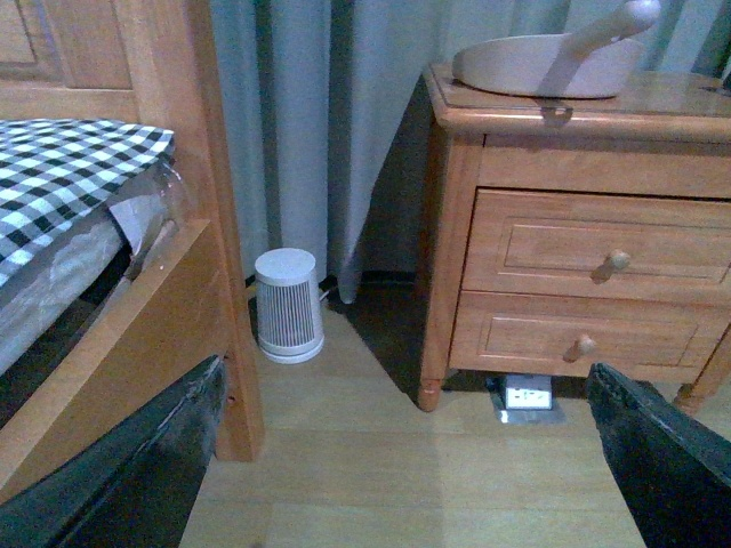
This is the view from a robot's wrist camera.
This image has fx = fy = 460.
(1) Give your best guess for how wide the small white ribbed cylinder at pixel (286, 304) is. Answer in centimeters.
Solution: 12.2
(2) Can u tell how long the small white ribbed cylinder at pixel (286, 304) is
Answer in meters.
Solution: 0.223
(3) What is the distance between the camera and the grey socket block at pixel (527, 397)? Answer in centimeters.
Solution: 75.9
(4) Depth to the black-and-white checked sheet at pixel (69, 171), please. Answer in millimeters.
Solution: 307
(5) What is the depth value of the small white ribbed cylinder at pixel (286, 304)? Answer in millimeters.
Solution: 834
